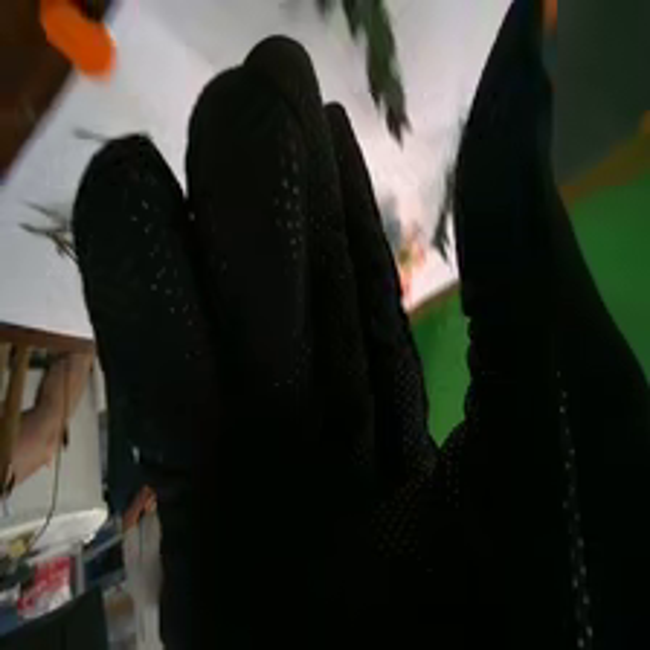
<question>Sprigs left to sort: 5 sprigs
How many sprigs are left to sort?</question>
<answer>There are 5 sprigs left to sort.</answer>
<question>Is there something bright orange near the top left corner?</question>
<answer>Yes, there is.</answer>
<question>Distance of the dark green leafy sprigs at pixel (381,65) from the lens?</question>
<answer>0.169 metres</answer>
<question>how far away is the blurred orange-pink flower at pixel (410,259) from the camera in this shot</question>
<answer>0.353 metres</answer>
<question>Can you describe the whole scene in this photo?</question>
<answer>A large black glove fills much of the view, with its fingers pointing up. Behind it is a white surface with some dark green leafy sprigs, and a bright green area lies to the right. The lower left shows a cluttered background with part of a person's bare arm.</answer>
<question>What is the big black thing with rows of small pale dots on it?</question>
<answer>It is a black glove with fingers.</answer>
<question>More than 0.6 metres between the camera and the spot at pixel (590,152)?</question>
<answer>No</answer>
